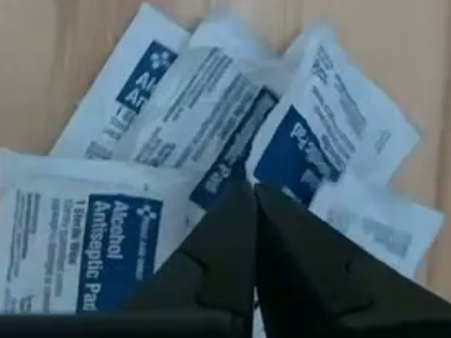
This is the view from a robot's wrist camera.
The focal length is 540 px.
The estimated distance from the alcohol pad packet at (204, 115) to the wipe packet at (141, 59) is 2 cm.
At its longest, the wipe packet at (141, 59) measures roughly 4 cm.
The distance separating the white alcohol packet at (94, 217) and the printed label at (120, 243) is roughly 1 cm.
